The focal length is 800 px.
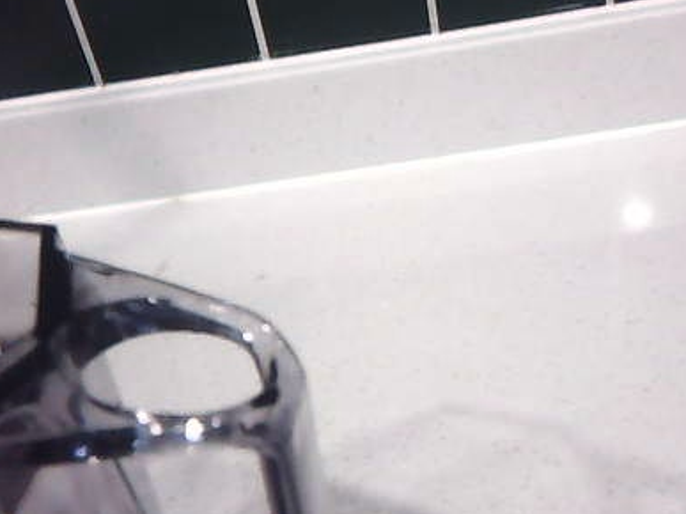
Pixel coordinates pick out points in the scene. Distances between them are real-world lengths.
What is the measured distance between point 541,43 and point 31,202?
9.80 inches

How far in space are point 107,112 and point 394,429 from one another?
226mm

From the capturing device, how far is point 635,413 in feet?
0.683

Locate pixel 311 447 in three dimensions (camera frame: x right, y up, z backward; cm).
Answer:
(-0.9, -5.1, -21.6)

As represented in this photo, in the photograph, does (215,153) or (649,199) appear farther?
(215,153)

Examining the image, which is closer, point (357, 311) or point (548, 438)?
point (548, 438)

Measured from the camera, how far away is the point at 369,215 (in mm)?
345

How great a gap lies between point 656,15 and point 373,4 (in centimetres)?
12.3

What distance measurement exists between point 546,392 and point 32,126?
0.271m

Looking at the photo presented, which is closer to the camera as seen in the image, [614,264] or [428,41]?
[614,264]

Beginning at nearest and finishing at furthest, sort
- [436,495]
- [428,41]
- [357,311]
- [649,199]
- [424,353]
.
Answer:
[436,495], [424,353], [357,311], [649,199], [428,41]

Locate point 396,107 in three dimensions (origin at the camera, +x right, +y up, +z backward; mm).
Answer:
(24, 68, -366)

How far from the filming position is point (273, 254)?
329 mm

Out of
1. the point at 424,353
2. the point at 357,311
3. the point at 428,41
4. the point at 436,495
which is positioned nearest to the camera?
the point at 436,495

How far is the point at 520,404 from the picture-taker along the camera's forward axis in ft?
0.722

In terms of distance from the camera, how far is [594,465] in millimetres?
195

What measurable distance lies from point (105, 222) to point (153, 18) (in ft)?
0.312

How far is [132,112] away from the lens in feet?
1.230

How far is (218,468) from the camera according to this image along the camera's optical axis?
0.725 ft

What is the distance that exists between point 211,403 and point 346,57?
0.181 m

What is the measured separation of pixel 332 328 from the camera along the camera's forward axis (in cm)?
27.2

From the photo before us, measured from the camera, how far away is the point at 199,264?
0.331m

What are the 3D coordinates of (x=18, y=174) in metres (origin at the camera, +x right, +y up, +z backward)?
(-0.151, 0.038, -0.392)
